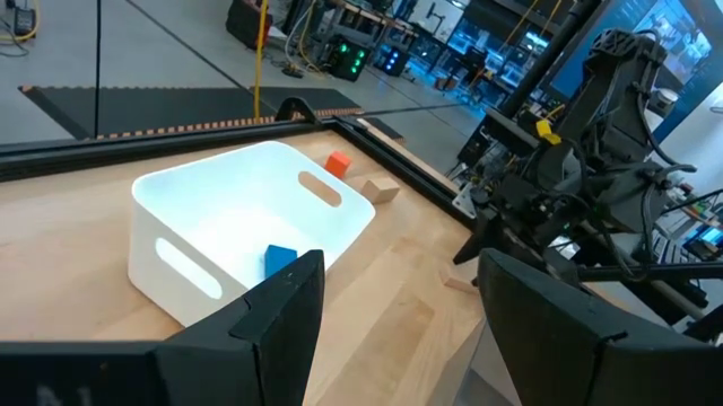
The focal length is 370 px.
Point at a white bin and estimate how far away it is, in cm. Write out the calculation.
Pixel: (243, 230)
Opposite edges: (129, 265), (338, 179)
Apparent size = √((338 − 129)² + (265 − 179)²) = 226 px
Physical size ≈ 20.8 cm
Distance = focal length × physical size ÷ apparent size = 370 × 20.8 ÷ 226 = 34.1 cm
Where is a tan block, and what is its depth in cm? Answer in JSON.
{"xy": [381, 192], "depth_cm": 56.2}
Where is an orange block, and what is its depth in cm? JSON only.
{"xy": [337, 165], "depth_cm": 57.0}
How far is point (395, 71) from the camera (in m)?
4.95
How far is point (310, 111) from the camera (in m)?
0.66
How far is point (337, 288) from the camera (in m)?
0.38
